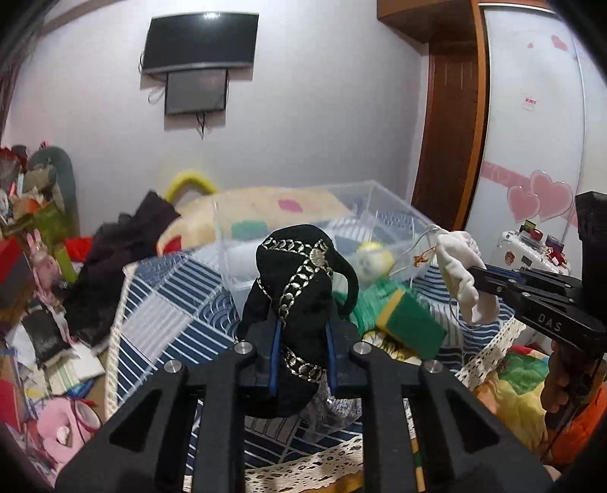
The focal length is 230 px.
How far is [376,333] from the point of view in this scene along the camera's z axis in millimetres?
206

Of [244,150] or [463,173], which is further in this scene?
[463,173]

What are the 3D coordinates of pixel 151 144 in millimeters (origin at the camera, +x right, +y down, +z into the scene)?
(-996, -655, 1177)

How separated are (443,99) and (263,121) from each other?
1711 mm

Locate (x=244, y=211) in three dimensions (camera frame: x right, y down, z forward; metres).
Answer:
(-0.084, -0.047, 0.317)

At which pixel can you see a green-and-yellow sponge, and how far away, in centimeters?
(411, 322), 18.4 centimeters

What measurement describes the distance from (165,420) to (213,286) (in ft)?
0.79

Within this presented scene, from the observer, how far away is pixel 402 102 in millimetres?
1799

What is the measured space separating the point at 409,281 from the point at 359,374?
0.26 metres

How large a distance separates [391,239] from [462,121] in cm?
203.7

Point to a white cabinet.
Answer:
(531, 151)

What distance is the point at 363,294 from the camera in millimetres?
236

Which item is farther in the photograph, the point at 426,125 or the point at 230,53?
the point at 426,125

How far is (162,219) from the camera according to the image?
72.3 cm

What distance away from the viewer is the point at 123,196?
122.7cm

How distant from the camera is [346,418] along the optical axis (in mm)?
135

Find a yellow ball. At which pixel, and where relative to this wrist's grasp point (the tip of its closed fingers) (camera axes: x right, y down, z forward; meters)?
[374, 258], offset (0.071, -0.021, 0.097)

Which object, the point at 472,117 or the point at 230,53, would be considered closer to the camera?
the point at 230,53

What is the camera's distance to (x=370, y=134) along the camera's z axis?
1.84 m

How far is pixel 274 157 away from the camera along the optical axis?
161.2 centimetres
